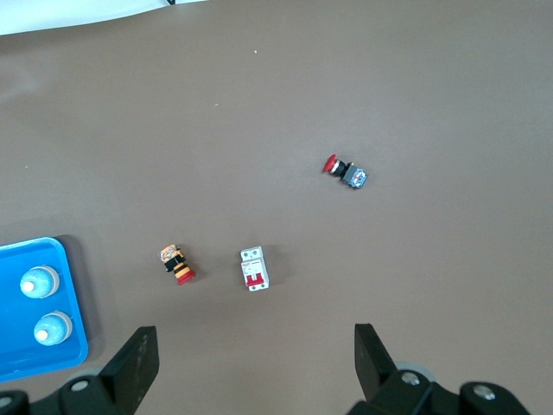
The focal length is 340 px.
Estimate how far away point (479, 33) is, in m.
0.64
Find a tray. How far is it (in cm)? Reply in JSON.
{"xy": [76, 346], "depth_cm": 67.5}
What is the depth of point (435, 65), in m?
0.64
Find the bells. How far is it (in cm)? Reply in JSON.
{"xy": [40, 281], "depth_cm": 64.0}
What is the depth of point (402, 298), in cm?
66.2
